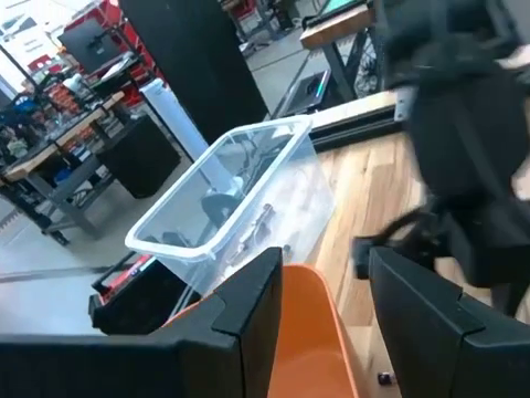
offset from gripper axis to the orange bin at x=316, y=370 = right by 0.8 centimeters, down by 23.7 centimeters
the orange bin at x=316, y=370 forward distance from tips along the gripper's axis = 19.3 centimeters
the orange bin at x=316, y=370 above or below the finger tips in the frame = below
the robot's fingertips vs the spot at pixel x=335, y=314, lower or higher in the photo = higher
